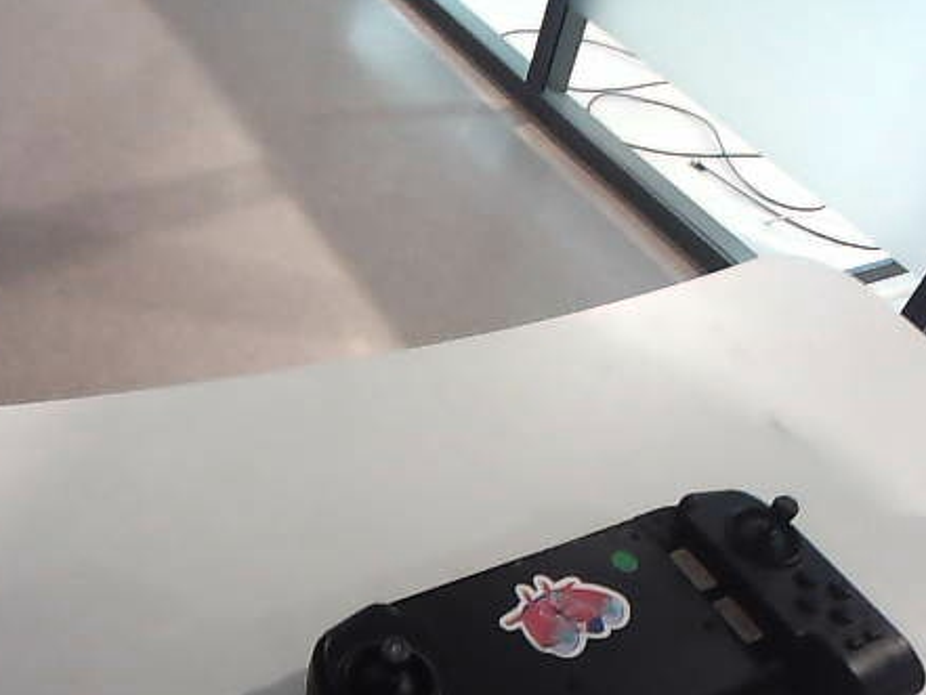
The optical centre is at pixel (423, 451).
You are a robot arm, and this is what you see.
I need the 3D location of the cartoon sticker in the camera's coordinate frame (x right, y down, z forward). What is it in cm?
(5.3, 5.9, 35.2)
